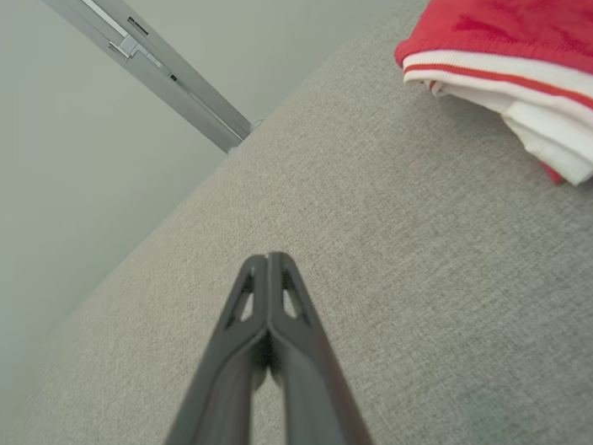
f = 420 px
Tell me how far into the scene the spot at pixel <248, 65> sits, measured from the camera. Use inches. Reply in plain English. Looking through the camera, the spot at pixel <248, 65> is about 26.0 in away.
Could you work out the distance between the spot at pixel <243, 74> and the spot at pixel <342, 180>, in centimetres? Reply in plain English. A string stretched from the spot at pixel <243, 74> to the spot at pixel <342, 180> would measure 48.0 cm.
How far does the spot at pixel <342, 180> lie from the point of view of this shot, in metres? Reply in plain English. In camera coordinates, the spot at pixel <342, 180> has a depth of 0.248 m.
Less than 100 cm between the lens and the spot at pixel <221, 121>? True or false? True
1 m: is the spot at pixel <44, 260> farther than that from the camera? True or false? False
